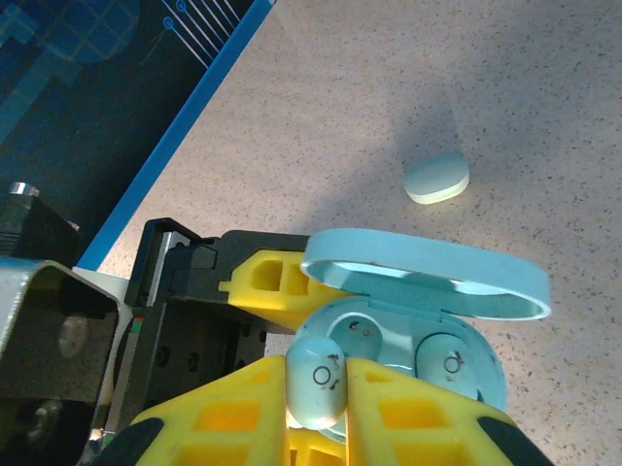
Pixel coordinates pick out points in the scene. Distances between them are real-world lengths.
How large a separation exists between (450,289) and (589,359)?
22.9 centimetres

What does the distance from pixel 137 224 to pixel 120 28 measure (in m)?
0.291

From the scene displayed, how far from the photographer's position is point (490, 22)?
42.6cm

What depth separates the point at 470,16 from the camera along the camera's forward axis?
1.449ft

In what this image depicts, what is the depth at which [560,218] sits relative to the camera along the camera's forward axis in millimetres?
310

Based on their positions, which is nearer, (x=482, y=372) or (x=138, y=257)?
(x=482, y=372)

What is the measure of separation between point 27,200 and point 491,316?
0.395 feet

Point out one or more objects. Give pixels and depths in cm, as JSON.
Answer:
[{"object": "earbud", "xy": [316, 377], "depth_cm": 8.4}]

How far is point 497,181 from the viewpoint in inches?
13.69

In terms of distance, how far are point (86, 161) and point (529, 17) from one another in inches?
24.41

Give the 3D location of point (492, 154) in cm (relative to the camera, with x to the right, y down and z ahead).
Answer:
(17.1, -7.8, 36.0)

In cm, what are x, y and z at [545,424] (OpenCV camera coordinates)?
(16.2, 13.0, 26.1)

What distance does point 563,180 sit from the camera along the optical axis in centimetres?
32.2

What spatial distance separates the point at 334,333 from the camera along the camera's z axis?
11.0cm

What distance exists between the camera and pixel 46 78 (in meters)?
0.509

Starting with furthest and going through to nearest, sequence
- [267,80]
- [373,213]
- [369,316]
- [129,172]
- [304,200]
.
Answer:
[129,172] > [267,80] > [304,200] > [373,213] > [369,316]

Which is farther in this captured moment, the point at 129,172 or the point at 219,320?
the point at 129,172

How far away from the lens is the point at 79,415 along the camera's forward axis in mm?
90
